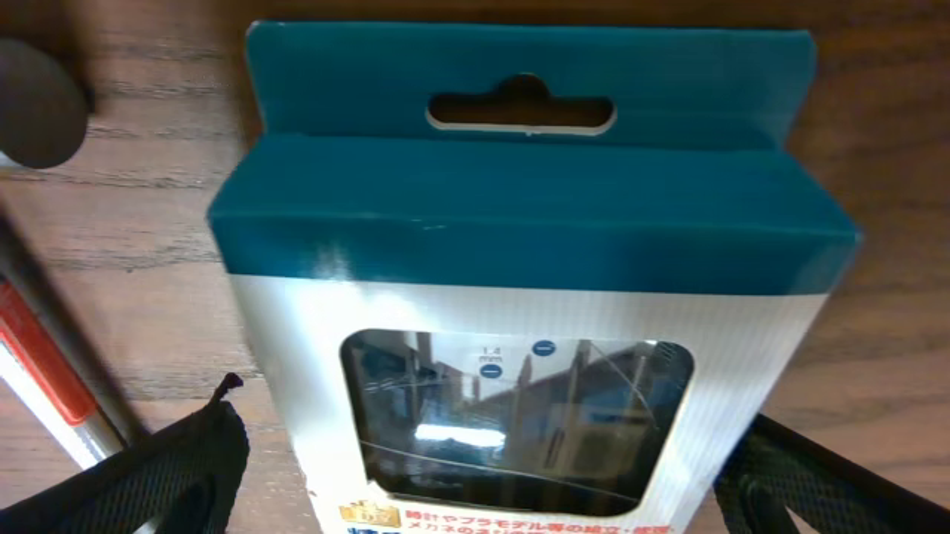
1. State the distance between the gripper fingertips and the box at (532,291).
1.9 inches
